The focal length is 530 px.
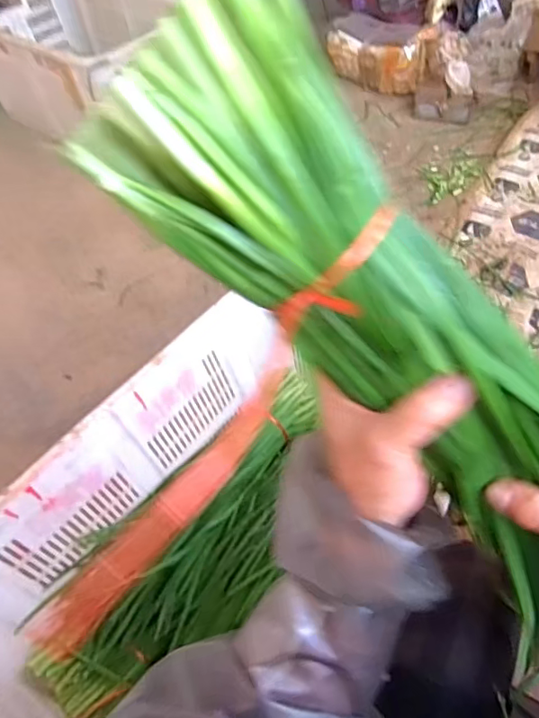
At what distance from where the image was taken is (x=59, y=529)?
0.825 meters

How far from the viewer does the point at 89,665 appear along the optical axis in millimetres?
811

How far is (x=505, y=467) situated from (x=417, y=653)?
0.234 meters

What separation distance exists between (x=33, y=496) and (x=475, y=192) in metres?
1.440

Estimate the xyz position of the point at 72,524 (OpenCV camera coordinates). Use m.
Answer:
(-0.271, 0.240, 0.838)

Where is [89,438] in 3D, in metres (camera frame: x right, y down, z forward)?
(-0.238, 0.112, 0.805)

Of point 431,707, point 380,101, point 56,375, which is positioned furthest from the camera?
point 380,101

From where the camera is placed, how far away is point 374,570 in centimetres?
27.7

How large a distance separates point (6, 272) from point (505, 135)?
1.668 metres

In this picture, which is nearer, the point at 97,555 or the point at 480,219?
the point at 97,555

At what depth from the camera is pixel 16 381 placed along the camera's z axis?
1.381 m

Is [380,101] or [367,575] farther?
[380,101]

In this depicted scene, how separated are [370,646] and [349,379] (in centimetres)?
18.0

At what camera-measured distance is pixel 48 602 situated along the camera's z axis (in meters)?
0.851

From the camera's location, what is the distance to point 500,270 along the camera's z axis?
1337 millimetres

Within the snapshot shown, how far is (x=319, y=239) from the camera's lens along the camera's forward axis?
0.225 meters

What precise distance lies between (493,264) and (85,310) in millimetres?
1081

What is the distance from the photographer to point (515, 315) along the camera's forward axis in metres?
1.254

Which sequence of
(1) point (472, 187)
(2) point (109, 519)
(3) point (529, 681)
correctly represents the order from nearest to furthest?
(3) point (529, 681), (2) point (109, 519), (1) point (472, 187)

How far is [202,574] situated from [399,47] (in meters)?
1.946

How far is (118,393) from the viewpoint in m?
0.818

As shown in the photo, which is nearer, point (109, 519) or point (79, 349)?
point (109, 519)

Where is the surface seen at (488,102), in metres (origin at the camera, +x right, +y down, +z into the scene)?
(0.926, -1.077, 2.115)
